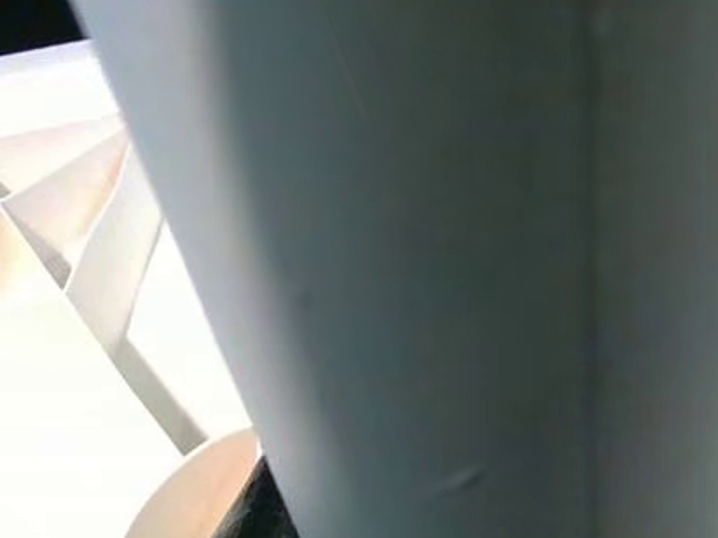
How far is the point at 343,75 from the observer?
0.041 m

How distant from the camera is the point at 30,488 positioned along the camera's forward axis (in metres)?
0.196

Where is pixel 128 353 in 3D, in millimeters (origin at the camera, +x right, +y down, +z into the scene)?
(-77, 29, 247)

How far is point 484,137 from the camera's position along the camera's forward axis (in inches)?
1.61

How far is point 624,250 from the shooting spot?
0.043 m

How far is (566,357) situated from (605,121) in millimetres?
16

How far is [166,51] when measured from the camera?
0.152ft

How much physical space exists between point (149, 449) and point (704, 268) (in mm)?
189

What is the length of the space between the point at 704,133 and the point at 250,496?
0.170 ft

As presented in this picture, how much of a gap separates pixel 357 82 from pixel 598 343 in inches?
0.90

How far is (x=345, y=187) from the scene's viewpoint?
4.4 centimetres

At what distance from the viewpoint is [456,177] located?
0.042 metres

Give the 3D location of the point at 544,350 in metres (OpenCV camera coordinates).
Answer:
(0.012, 0.005, 0.047)

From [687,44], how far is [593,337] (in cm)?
1.9

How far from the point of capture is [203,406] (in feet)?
0.727

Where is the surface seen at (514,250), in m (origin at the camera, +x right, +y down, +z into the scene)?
(0.010, -0.001, 0.043)

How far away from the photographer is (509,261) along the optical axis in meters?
0.044
